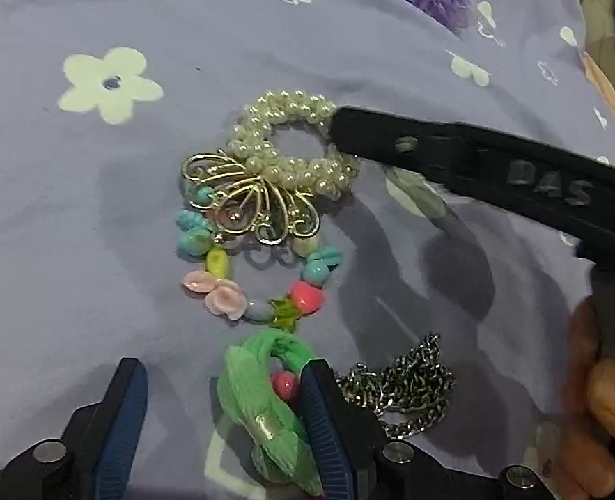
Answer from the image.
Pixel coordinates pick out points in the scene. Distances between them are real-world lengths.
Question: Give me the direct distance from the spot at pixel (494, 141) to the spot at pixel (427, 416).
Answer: 10.2 cm

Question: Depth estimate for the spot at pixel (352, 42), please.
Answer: 23.9 cm

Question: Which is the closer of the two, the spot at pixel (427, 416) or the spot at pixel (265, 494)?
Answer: the spot at pixel (265, 494)

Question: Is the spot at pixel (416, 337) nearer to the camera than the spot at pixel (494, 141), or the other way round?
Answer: the spot at pixel (494, 141)

